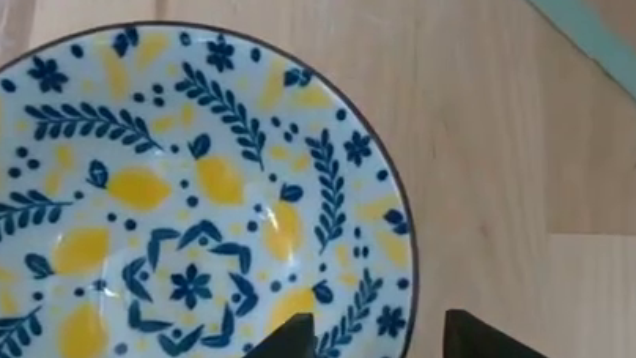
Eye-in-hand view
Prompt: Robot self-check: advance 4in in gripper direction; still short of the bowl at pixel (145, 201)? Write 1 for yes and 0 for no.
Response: 0

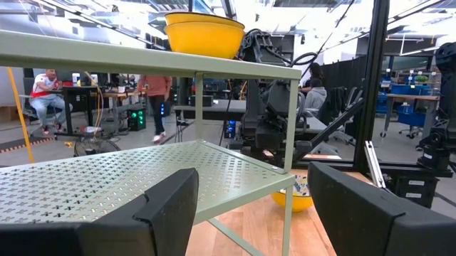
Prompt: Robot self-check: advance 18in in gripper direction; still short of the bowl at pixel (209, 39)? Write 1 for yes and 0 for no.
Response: 0

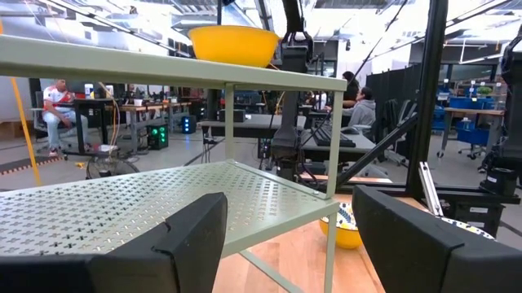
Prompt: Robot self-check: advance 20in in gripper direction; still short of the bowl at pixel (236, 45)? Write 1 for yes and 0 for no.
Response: 0

